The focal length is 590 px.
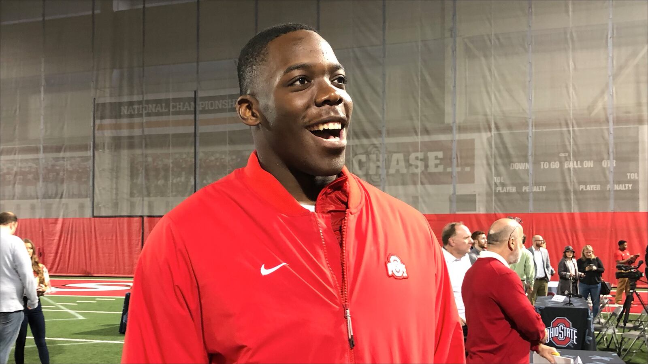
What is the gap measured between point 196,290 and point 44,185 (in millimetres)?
22491

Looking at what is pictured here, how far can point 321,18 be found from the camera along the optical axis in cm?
1998

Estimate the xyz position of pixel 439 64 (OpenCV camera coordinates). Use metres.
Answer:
(3.57, -3.64, 18.22)

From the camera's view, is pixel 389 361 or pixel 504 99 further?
pixel 504 99

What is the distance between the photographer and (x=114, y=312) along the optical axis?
1215cm

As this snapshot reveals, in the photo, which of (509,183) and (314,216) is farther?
(509,183)

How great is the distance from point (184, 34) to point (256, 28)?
9.13ft

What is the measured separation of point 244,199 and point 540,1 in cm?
1859

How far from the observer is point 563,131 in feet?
56.3

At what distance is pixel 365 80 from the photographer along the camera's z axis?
62.2 feet

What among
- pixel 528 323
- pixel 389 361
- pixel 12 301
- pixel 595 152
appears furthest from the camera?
pixel 595 152

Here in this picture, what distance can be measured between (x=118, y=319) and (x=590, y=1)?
15565 millimetres

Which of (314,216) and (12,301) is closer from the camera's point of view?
(314,216)

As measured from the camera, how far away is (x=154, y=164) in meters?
20.8

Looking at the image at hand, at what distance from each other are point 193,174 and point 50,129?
5873mm

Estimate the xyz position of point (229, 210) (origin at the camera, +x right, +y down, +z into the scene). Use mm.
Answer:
(-203, 62, 1258)

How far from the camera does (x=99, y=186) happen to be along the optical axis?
69.1 feet

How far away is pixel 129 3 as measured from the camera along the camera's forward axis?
2170 cm

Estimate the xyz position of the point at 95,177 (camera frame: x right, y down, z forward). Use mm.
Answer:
(-8192, -167, 21078)

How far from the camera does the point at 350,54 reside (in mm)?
19328

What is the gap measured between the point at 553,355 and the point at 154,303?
343 cm

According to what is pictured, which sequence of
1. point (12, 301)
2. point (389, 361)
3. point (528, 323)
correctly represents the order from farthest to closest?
point (12, 301)
point (528, 323)
point (389, 361)

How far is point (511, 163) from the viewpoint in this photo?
57.3ft
